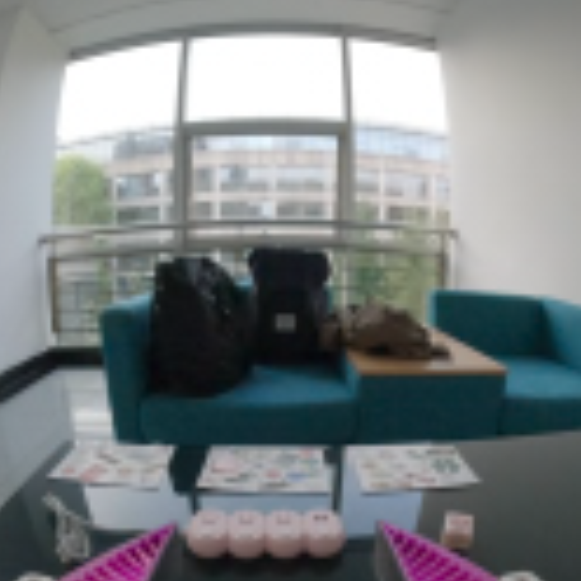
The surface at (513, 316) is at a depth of 5.6ft.
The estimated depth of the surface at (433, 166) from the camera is 10.3ft.
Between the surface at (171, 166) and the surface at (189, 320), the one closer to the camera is the surface at (189, 320).
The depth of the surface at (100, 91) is 10.1ft.
